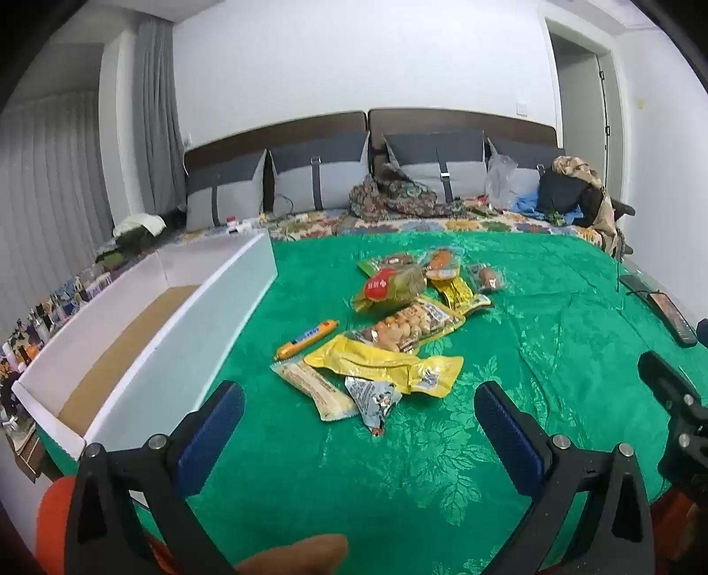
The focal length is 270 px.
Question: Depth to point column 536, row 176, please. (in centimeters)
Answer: 118.9cm.

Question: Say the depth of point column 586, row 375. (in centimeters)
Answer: 23.7cm.

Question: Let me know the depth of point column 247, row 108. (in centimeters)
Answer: 135.1cm.

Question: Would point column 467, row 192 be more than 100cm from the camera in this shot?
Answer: Yes.

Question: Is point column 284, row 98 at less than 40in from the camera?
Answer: No.

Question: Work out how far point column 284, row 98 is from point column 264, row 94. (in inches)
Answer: 6.1in.

